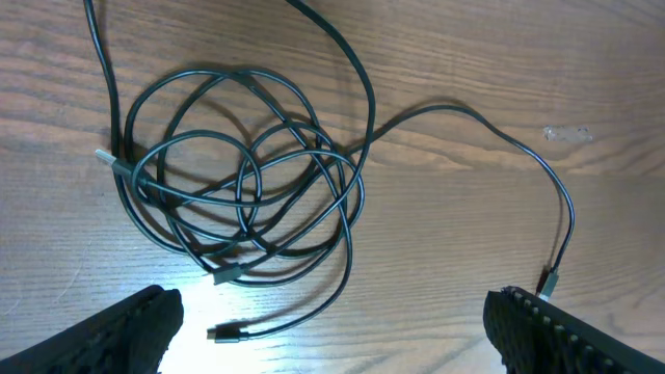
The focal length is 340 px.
Please estimate how far the point at (609, 118) lies from the point at (271, 231). [centimeters] A rough figure will do.
=> 43
How far away does the point at (293, 339) sit from the point where this was shot, in centimeters? A rough figure will do.
=> 29
What depth would a depth sensor at the camera report for the point at (291, 132), in centimeters? A rough figure will do.
=> 27
how far away is the point at (293, 339) from the point at (442, 63)
[centimeters] A rough figure will do.
=> 29
